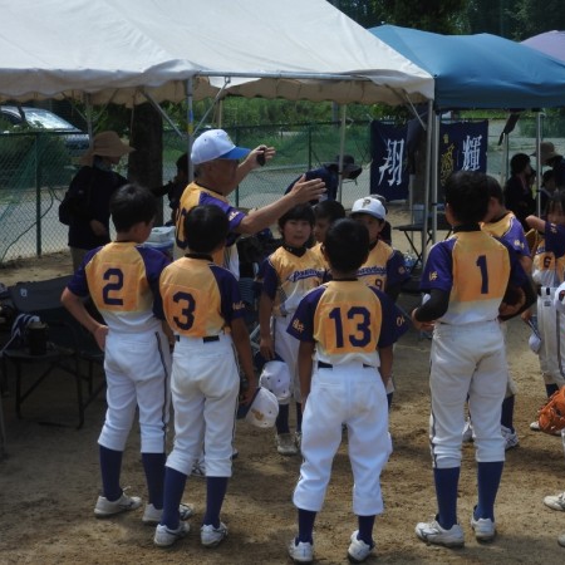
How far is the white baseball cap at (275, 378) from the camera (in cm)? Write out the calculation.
Edge pixels: (279, 360), (279, 401)
Real size ≈ 21.5 cm
Size in pixels = 401 - 360 = 41 px
Focal length ≈ 1300 px
Depth = focal length * real size / size in pixels = 1300 * 21.5 / 41 = 681.7 cm
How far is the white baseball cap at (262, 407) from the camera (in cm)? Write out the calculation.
Edge pixels: (271, 391), (255, 426)
Real size ≈ 16.5 cm
Size in pixels = sqrt((271 - 255)^2 + (426 - 391)^2) = 38 px
Depth = focal length * real size / size in pixels = 1300 * 16.5 / 38 = 564.5 cm
